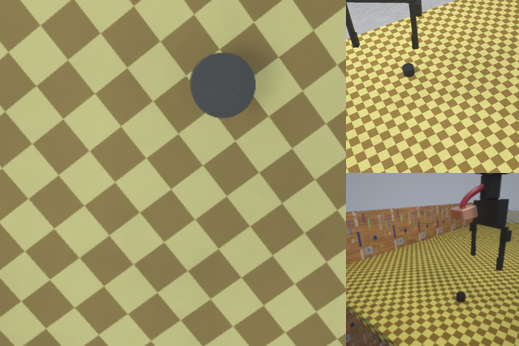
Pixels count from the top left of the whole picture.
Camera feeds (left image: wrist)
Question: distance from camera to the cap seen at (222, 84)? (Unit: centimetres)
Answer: Around 22.1 cm.

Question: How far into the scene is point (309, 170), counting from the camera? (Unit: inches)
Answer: It's 9.8 in away.

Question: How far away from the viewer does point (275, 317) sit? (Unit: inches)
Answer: The camera is 10.5 in from point (275, 317).

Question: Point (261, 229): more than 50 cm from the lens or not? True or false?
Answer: false

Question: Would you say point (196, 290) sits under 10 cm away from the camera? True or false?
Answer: false

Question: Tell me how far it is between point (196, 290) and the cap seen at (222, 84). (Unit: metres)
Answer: 0.107 m or so.

